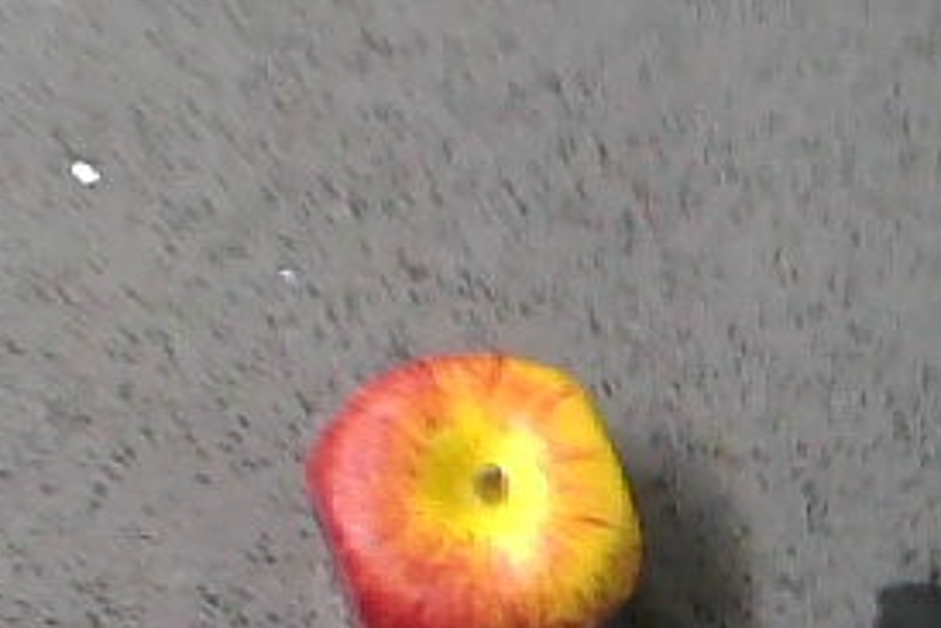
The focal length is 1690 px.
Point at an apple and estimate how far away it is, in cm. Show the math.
Pixel: (465, 475)
Edge pixels: (338, 567), (623, 475)
Apparent size = sqrt((623 - 338)^2 + (567 - 475)^2) = 299 px
Physical size ≈ 5.8 cm
Depth = focal length * physical size / apparent size = 1690 * 5.8 / 299 = 32.8 cm
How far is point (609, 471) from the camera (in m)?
0.33
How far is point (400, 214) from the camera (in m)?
0.43
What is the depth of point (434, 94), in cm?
44.4
